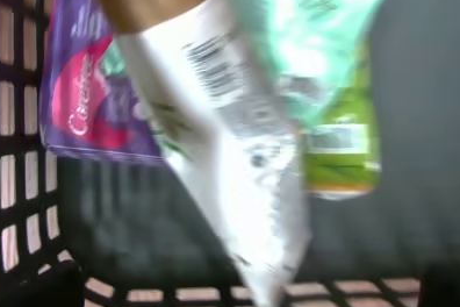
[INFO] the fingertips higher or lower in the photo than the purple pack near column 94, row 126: lower
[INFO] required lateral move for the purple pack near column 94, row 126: left
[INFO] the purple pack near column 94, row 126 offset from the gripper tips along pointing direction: 4.4 in
